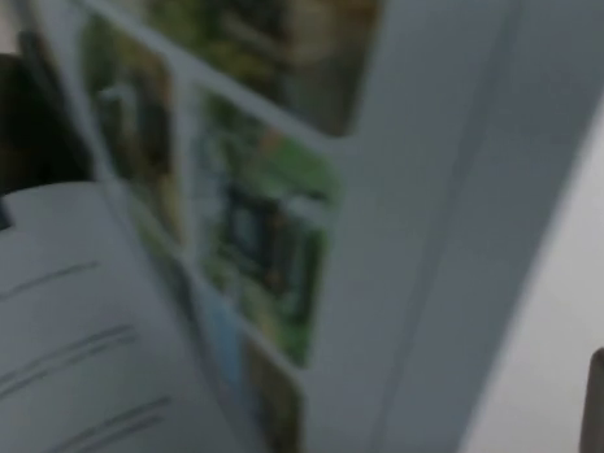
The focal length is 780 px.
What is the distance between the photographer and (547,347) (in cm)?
27.2

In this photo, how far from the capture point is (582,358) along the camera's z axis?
0.880ft

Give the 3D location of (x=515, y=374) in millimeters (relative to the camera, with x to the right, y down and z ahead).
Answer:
(72, 50, 266)

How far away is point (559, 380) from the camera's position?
263mm

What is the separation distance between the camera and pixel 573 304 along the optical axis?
28.3cm

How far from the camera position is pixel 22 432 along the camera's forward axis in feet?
0.806

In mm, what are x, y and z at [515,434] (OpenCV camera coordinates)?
(69, 67, 253)

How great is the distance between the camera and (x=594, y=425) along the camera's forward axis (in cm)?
10.7

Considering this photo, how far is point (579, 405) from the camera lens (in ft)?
0.843

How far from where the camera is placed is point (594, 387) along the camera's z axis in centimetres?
10.8

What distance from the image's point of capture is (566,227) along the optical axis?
0.306 metres
